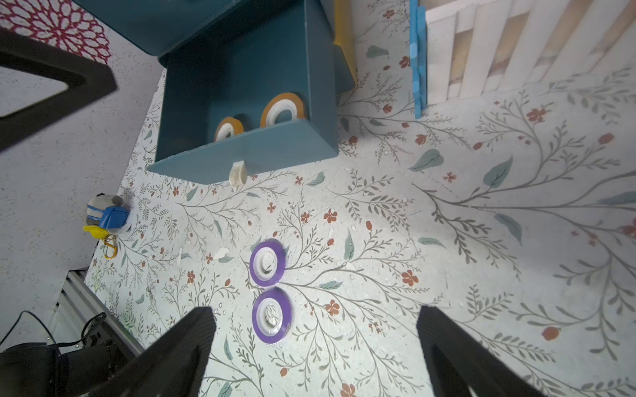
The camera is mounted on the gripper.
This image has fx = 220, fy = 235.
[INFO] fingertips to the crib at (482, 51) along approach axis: 150 millimetres
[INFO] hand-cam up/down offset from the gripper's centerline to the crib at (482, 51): up: 104 millimetres
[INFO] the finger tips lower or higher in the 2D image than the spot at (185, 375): higher
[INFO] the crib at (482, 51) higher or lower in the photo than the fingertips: higher
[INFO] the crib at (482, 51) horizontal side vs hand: right
